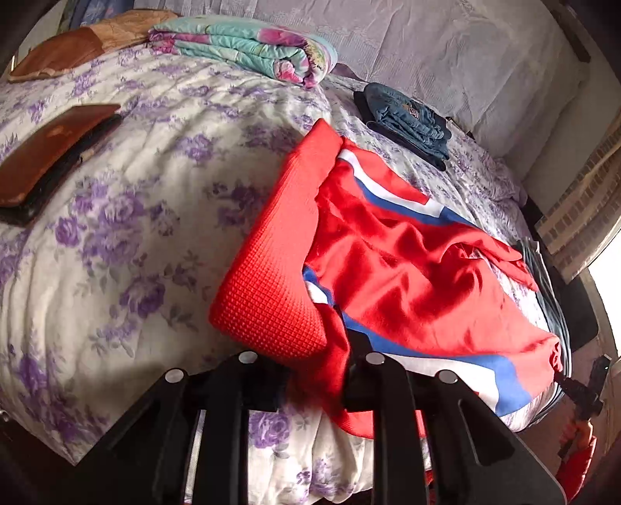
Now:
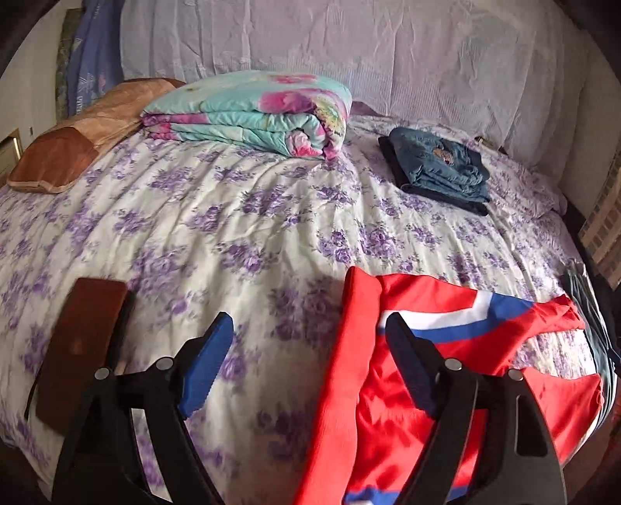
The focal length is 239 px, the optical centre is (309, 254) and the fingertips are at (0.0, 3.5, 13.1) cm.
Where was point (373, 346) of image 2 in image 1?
[333, 165]
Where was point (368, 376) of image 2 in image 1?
[328, 179]
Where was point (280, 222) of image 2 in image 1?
[259, 101]
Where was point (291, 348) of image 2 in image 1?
[257, 151]
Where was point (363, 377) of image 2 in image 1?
[323, 177]
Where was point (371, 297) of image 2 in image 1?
[333, 140]
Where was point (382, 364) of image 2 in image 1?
[340, 177]
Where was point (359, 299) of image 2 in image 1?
[323, 134]
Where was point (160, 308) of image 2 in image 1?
[144, 121]
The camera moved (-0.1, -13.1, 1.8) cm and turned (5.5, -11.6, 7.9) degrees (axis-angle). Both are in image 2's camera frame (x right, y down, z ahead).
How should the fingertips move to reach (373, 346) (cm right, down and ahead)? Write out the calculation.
In image 1: (333, 165)
Lens distortion: too large to triangulate
Depth by eye ~ 16.6 cm
Right of the camera ~ 4.9 cm
Down from the camera ~ 6.9 cm
From the fingertips = (right, down, depth) - fingertips = (4.9, 6.9, 16.6) - (0.0, 3.5, 13.1) = (4.9, 3.4, 3.5) cm
Between the fingers? no
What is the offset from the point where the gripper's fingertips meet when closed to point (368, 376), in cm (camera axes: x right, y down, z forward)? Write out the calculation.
In image 1: (328, 179)
Lens distortion: too large to triangulate
Depth by eye ~ 15.2 cm
Right of the camera ~ 4.3 cm
Down from the camera ~ 8.7 cm
From the fingertips = (right, down, depth) - fingertips = (4.3, 8.7, 15.2) - (0.0, 3.5, 13.1) = (4.3, 5.2, 2.1) cm
Between the fingers? no
